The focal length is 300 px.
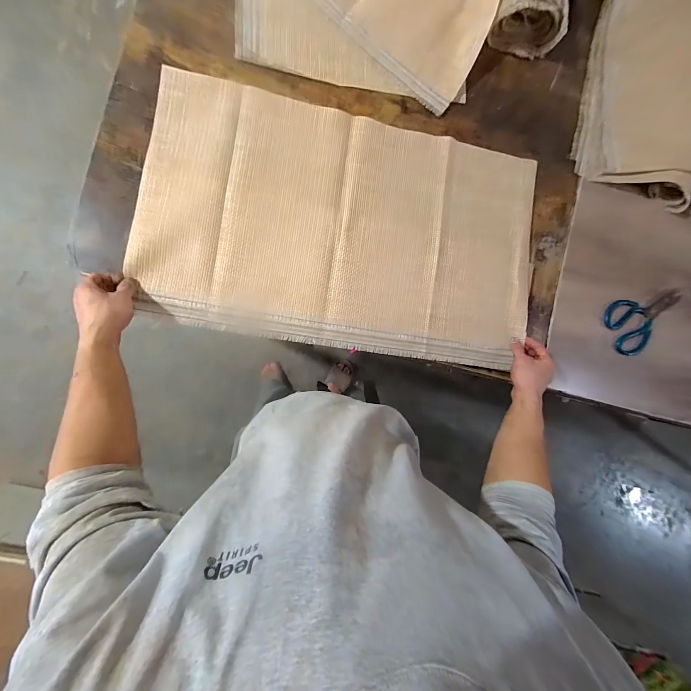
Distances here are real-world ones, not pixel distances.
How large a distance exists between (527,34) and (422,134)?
11.04 inches

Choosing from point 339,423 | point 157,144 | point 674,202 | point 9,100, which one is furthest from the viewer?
point 9,100

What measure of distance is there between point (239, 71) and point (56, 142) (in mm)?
1353

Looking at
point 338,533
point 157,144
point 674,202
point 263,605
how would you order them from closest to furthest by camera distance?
point 263,605 < point 338,533 < point 157,144 < point 674,202

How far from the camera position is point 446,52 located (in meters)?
0.613

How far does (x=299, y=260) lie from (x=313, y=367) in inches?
41.25

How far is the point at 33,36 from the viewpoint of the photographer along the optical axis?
1.302 metres

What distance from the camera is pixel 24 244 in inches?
50.28

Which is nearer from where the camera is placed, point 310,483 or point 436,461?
point 310,483

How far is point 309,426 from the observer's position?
0.446 m

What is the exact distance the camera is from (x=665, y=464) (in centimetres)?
158.6

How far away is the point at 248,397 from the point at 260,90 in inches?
50.93

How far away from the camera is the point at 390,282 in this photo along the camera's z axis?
601 millimetres

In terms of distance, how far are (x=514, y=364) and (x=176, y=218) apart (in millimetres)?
681

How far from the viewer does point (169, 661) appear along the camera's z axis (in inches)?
6.90

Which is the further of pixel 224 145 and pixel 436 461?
pixel 436 461

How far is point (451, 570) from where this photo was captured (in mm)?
238

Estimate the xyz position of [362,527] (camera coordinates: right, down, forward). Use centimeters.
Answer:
(1.5, 16.0, 26.6)

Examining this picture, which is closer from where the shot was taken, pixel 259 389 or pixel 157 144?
pixel 157 144

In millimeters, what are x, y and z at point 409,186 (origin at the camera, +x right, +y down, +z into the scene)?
(129, -322, 614)

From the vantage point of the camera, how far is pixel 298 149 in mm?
572

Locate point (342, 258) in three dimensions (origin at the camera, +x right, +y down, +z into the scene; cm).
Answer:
(-0.5, -16.7, 58.2)

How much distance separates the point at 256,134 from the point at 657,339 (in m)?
1.616
